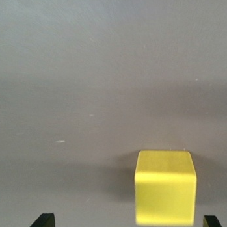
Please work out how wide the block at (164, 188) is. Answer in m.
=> 0.048m
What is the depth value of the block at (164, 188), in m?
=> 0.197m
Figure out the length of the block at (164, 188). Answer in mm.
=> 67mm
